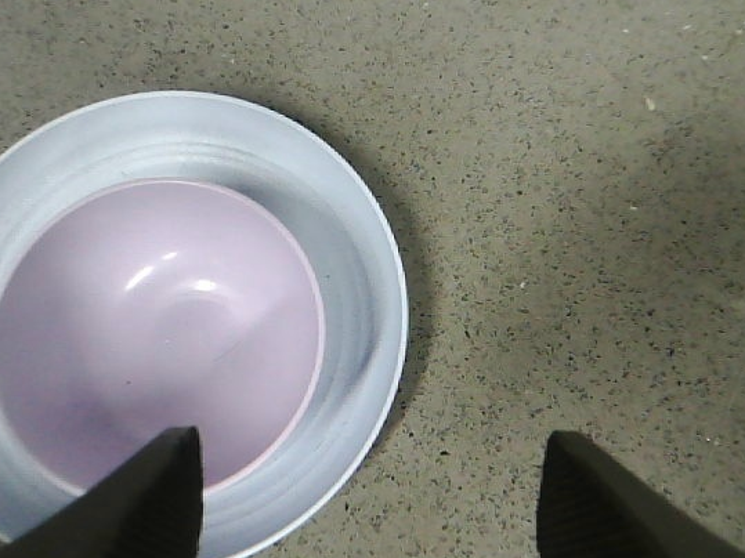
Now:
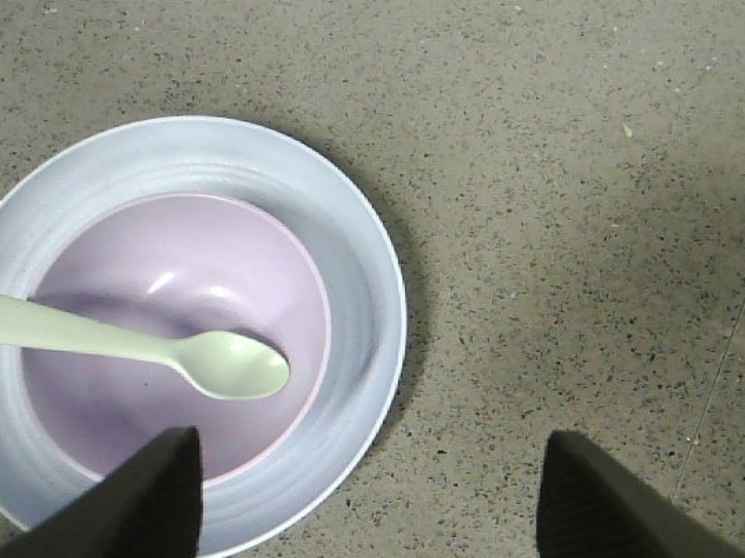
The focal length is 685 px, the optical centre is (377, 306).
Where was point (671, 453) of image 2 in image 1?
[689, 455]
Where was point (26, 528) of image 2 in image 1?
[7, 538]
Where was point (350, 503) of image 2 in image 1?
[348, 507]
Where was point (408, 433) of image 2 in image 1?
[410, 433]
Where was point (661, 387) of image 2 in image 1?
[680, 384]
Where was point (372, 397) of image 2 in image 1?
[371, 397]
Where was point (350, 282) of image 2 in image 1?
[347, 272]
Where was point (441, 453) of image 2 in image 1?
[445, 455]
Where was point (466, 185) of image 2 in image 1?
[473, 165]
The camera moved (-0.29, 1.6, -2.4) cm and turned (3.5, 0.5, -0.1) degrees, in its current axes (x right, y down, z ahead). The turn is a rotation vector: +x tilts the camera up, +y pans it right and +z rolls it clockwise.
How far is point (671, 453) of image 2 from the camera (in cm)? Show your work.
In image 1: (689, 455)
Lens distortion: small
Without the rotation = (689, 455) rotated by (-3.5, -0.5, 0.1) degrees = (686, 499)
Disparity in y = 499 - 453 = 46 px
Pixels from centre = 499 - 306 = 193 px
Depth = (focal length * move down - pixels from centre * move ahead) / disparity = (685 * 1.6 - 193 * (-2.4)) / 46 = (1096 - (-463.2)) / 46 = 1559.2 / 46 = 33.9 cm
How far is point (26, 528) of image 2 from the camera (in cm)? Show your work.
In image 1: (7, 538)
Lens distortion: small
Without the rotation = (7, 538) rotated by (-3.5, -0.5, 0.1) degrees = (-10, 586)
Disparity in y = 586 - 528 = 58 px
Pixels from centre = 586 - 306 = 280 px
Depth = (focal length * move down - pixels from centre * move ahead) / disparity = (685 * 1.6 - 280 * (-2.4)) / 58 = (1096 - (-672)) / 58 = 1768 / 58 = 30.5 cm
